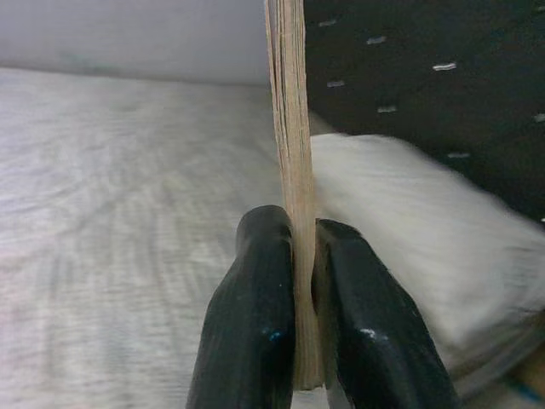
<question>Determine whether pixel [68, 274] or pixel [327, 272] is closer to the camera.</question>
<answer>pixel [327, 272]</answer>
<question>Need to know the nearer one: pixel [337, 225] or pixel [14, 304].</question>
<answer>pixel [337, 225]</answer>
<question>80 cm — is pixel [88, 354] closer than that to the camera?</question>
<answer>yes</answer>
<question>Which is the more faraway one, pixel [65, 377] or pixel [377, 264]?</question>
<answer>pixel [65, 377]</answer>
<question>How far apart are pixel [68, 274] and pixel [327, 272] in real space, point to point?</question>
<answer>approx. 60.6 cm</answer>
